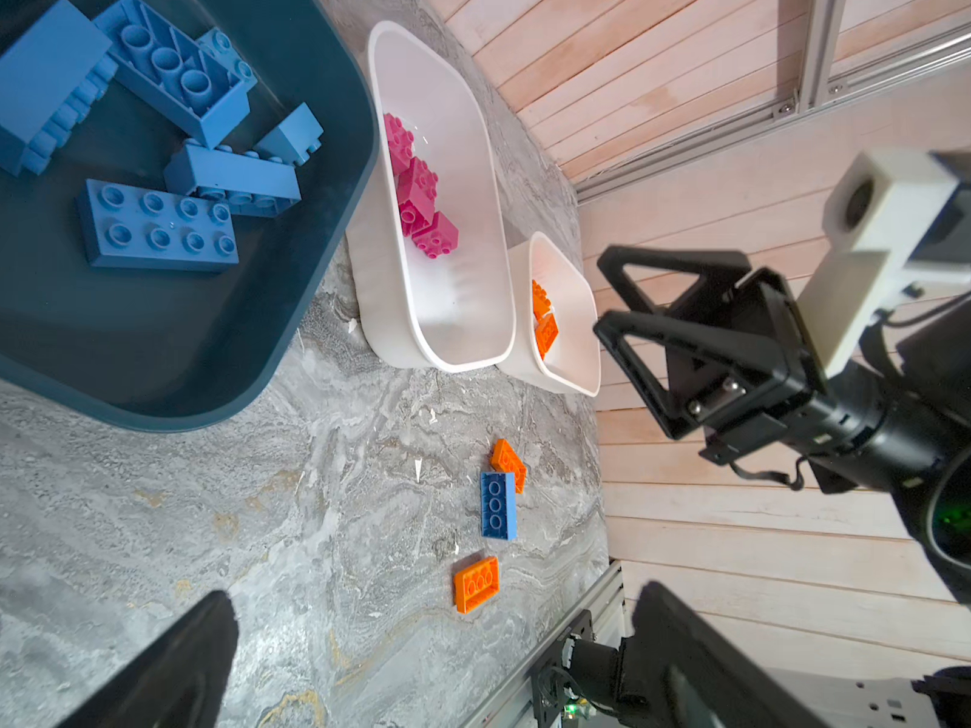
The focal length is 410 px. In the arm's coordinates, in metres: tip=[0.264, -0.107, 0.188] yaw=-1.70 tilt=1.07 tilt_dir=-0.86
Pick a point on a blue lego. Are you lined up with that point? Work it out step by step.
Blue lego: at (22, 107)
Spot straight below the gripper: (151, 547)
Offset right in the picture: about -0.078 m
Offset up in the picture: about 0.160 m
Picture right, in the arm's axes = (cos(yaw), sin(yaw)) = (cos(-1.70), sin(-1.70)) = (-0.129, -0.992)
Picture up, in the arm's axes = (-sin(yaw), cos(yaw)) = (0.992, -0.129)
Move = offset right * picture right + offset up * picture up = -0.078 * (-0.129, -0.992) + 0.160 * (0.992, -0.129) = (0.169, 0.057) m
Target = tip + move = (0.264, -0.107) + (0.169, 0.057) = (0.433, -0.050) m
Distance to move = sqrt(0.169^2 + 0.057^2) = 0.178 m
Lined up (within 0.02 m)? 0.178 >= 0.02, so no
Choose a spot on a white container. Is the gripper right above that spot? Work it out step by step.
White container: at (435, 307)
Spot straight below the gripper: (151, 547)
Offset right in the picture: about 0.218 m
Offset up in the picture: about 0.189 m
Picture right, in the arm's axes = (cos(yaw), sin(yaw)) = (cos(-1.70), sin(-1.70)) = (-0.129, -0.992)
Picture up, in the arm's axes = (-sin(yaw), cos(yaw)) = (0.992, -0.129)
Move = offset right * picture right + offset up * picture up = 0.218 * (-0.129, -0.992) + 0.189 * (0.992, -0.129) = (0.159, -0.241) m
Target = tip + move = (0.264, -0.107) + (0.159, -0.241) = (0.423, -0.348) m
Distance to move = sqrt(0.159^2 + (-0.241)^2) = 0.289 m
Lined up (within 0.02 m)? 0.289 >= 0.02, so no
